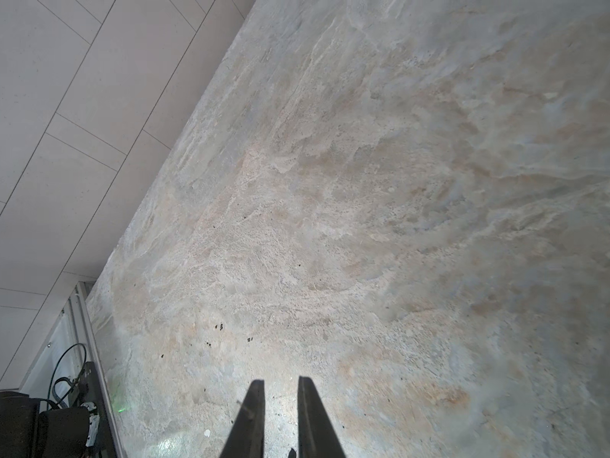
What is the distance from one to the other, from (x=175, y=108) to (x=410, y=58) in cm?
46.8

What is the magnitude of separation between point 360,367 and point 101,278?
53.8cm

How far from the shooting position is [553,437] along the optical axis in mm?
153

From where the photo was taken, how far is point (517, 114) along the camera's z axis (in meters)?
0.225

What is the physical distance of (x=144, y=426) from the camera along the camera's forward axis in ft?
0.975

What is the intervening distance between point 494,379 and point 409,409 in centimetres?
5.7

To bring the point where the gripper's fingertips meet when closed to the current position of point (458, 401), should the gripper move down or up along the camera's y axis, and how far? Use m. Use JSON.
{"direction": "down", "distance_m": 0.051}

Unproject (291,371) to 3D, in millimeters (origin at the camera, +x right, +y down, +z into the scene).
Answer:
(-14, 126, 235)

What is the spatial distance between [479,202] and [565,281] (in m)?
0.068

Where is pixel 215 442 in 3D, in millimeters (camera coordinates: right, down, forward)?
(-92, 207, 245)

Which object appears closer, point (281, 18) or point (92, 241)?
point (281, 18)

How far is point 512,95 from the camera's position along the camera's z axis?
0.231m

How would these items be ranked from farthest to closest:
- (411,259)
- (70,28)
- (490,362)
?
1. (70,28)
2. (411,259)
3. (490,362)

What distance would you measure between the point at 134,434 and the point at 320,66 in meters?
0.519

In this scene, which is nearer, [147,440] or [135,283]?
[147,440]

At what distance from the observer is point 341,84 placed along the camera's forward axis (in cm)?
33.0

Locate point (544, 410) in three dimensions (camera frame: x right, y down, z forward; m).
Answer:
(0.139, 0.099, 0.158)

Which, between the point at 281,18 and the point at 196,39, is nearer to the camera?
the point at 281,18

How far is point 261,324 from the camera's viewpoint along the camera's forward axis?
0.267m

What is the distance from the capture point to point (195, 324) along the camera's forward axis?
31.4 cm

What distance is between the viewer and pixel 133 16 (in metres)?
0.448

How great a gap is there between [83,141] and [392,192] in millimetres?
549

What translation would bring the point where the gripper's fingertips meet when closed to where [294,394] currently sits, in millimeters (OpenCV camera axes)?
(0, 85, 136)

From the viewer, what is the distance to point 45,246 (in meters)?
0.463

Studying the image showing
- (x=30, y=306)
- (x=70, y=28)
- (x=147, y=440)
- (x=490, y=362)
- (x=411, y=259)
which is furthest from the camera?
(x=30, y=306)

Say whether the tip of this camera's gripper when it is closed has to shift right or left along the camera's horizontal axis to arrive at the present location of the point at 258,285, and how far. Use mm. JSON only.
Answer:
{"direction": "left", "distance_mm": 44}

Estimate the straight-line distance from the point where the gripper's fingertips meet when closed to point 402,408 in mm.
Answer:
143
